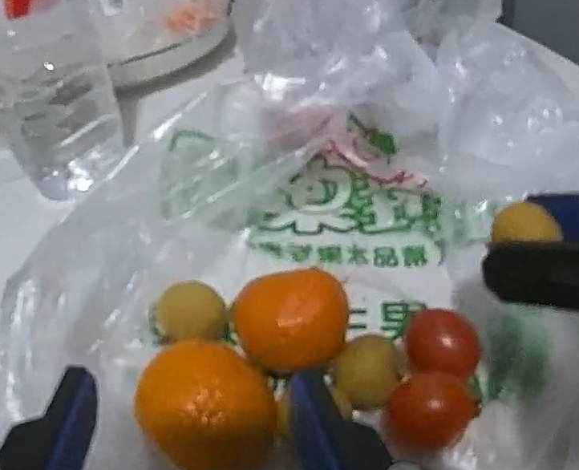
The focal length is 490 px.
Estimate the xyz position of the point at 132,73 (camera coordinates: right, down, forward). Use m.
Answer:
(-0.105, -0.114, 0.318)

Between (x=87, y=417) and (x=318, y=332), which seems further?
(x=318, y=332)

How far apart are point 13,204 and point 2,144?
8.2cm

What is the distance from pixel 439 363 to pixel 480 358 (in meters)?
0.034

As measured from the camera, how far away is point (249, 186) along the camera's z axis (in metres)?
0.223

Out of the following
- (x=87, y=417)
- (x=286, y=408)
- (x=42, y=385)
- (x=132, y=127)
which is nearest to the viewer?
(x=87, y=417)

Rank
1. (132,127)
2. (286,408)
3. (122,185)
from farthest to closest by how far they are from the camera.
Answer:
(132,127)
(122,185)
(286,408)

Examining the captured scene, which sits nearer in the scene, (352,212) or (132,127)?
(352,212)

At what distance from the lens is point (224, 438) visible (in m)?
0.125

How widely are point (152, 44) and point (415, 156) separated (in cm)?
19.8

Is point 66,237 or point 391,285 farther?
point 391,285

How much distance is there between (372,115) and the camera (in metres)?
0.223

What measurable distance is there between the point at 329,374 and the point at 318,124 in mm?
109

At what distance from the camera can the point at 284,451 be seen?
0.153m

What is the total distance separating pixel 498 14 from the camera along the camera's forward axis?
257 mm

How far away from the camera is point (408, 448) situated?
0.486 feet

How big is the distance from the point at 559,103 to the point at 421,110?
90 mm

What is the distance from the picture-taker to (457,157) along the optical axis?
0.246m

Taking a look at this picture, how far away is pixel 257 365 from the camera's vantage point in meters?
0.162

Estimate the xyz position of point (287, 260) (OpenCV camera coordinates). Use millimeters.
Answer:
(-1, 11, 217)

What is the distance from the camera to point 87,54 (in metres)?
0.223

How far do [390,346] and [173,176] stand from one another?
0.118 meters

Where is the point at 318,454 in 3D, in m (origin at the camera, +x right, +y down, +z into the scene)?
(0.007, 0.043, 0.091)
